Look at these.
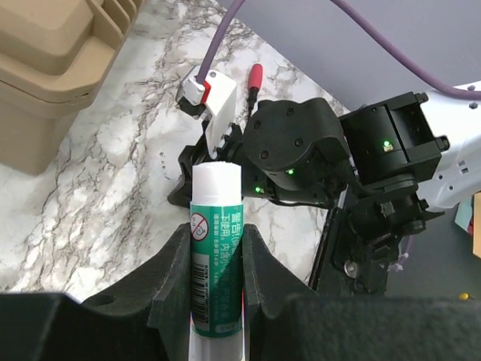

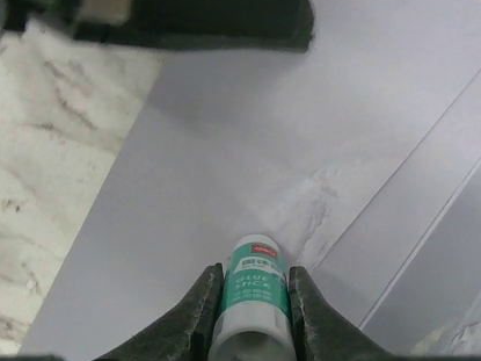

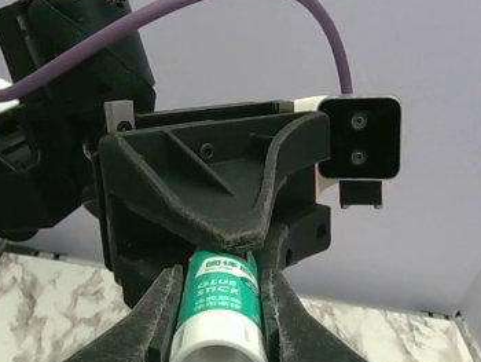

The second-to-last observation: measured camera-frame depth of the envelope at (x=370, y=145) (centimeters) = 15.6
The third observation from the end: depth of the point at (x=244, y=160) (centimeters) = 35.5
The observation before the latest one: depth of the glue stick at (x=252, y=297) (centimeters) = 11.0
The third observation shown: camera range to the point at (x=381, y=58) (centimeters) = 68.9
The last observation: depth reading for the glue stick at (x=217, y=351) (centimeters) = 9.8
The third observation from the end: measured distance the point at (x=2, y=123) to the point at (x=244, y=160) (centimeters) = 21.7
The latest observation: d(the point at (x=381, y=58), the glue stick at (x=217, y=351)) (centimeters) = 64.6
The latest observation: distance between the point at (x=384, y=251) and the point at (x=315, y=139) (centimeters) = 65.6
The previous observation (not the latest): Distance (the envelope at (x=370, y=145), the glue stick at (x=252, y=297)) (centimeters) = 7.4
